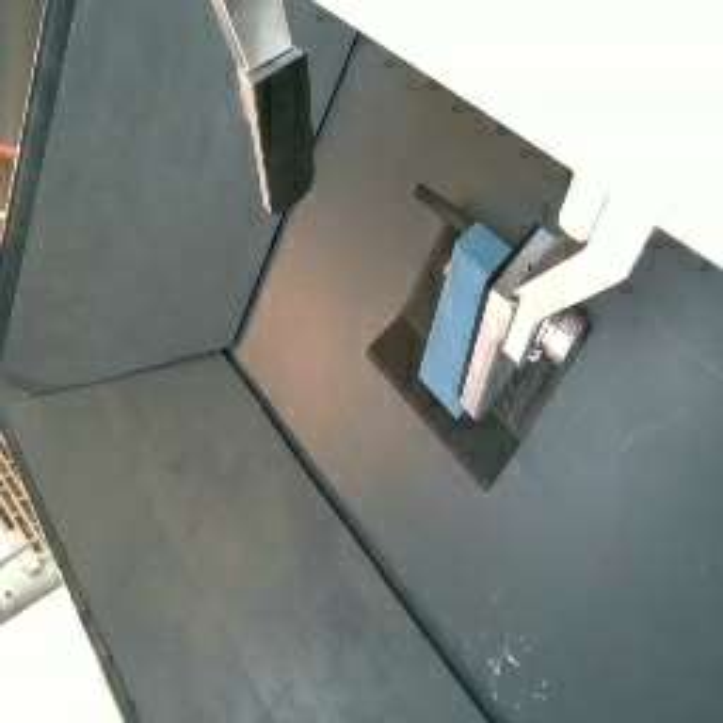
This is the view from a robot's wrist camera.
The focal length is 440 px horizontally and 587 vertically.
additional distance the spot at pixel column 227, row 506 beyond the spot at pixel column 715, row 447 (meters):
0.140
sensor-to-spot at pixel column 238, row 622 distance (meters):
0.369
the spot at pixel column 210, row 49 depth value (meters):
0.366
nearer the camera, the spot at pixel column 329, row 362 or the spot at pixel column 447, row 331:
spot at pixel column 447, row 331
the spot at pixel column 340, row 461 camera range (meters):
0.411
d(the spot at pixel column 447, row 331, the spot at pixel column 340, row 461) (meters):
0.163
